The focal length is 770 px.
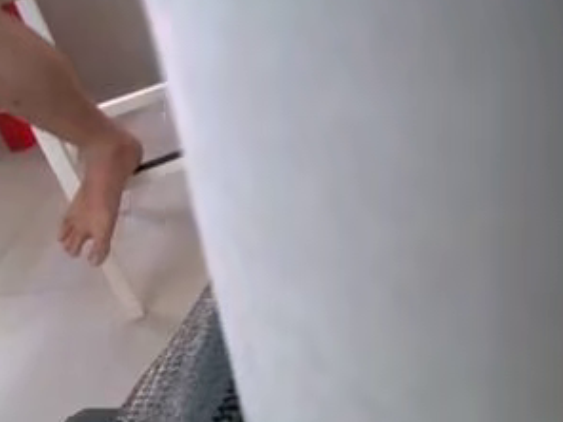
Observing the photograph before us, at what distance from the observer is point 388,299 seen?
0.180 feet

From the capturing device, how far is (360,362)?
0.059m

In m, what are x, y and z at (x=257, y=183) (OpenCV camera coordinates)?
(-0.002, -0.002, 0.057)

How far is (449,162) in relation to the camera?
0.158 ft

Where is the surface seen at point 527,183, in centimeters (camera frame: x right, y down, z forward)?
(1.6, -0.2, 4.7)

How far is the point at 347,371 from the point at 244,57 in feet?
0.082

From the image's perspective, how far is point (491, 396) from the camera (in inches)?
2.19

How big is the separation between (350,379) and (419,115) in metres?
0.023

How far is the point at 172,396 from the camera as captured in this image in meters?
0.070

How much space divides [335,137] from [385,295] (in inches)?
0.47

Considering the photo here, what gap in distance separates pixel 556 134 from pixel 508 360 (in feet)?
0.058

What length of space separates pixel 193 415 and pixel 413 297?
0.025 metres

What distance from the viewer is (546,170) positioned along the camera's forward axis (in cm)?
4.6

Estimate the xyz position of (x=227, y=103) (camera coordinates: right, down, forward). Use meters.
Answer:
(-0.004, -0.008, 0.056)

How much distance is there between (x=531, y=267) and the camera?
0.163ft

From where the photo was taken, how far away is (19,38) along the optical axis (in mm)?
1046

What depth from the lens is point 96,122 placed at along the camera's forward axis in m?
1.156
